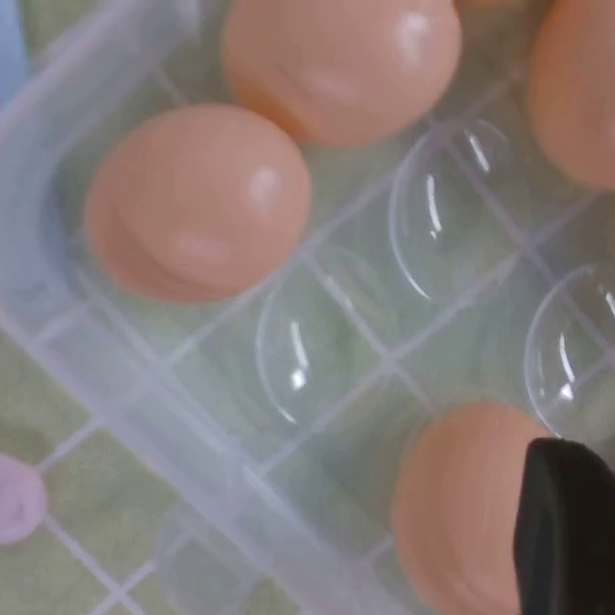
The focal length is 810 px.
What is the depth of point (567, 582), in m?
0.075
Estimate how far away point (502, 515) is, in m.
0.194
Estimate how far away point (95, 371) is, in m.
0.214
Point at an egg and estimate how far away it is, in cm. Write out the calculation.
Pixel: (343, 74)
Opposite edges: (226, 72), (454, 72)
Size in pixels = 454 − 226 = 228 px
True size ≈ 5.2 cm
Depth = focal length × true size / size in pixels = 810 × 5.2 / 228 = 18.5 cm
